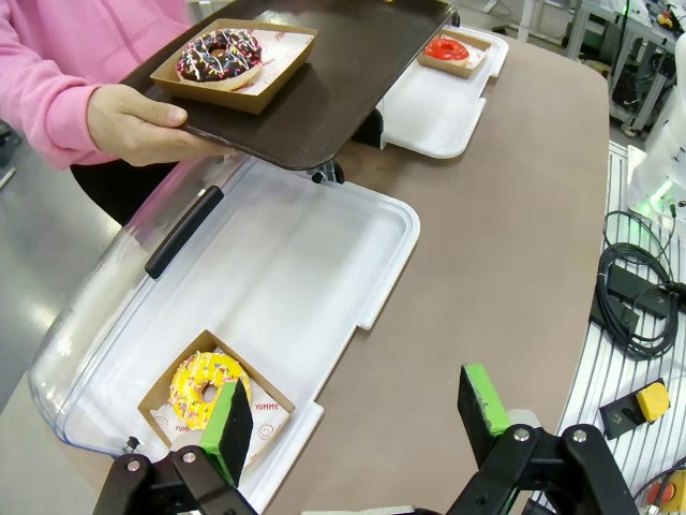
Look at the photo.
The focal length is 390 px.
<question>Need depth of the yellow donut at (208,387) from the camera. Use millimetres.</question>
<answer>Approximately 398 mm.</answer>
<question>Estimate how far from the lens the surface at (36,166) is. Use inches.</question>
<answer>That's 82 in.</answer>
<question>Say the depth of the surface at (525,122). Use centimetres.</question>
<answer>62 cm from the camera.</answer>
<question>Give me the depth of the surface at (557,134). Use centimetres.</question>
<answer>The surface at (557,134) sits about 60 cm away.</answer>
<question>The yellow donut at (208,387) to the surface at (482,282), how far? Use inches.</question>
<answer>Around 14 in, point to point.</answer>
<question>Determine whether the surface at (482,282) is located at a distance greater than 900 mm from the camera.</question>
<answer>No.</answer>
